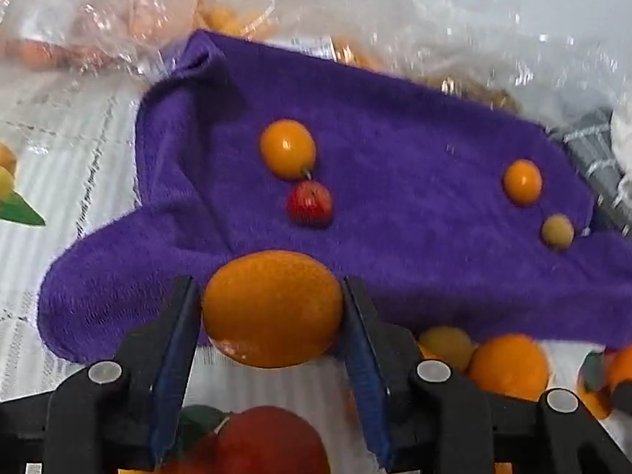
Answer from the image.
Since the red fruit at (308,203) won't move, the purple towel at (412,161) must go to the left in the image to meet it.
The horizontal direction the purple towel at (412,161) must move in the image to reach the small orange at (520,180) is right.
